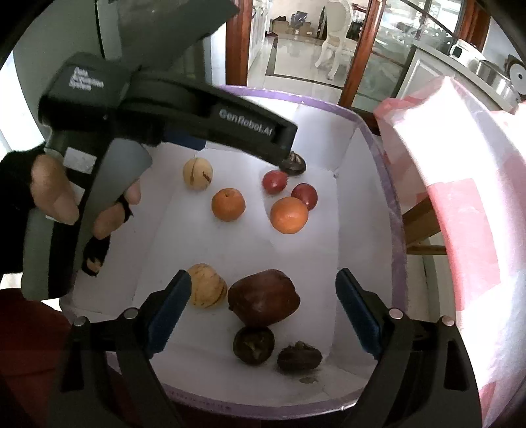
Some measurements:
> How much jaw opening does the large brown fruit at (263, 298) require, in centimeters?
5.8 cm
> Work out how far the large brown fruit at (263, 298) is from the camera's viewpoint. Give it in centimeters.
16.0 cm
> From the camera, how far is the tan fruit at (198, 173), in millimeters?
247 mm
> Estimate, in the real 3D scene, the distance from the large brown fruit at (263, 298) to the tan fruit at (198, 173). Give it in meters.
0.174 m
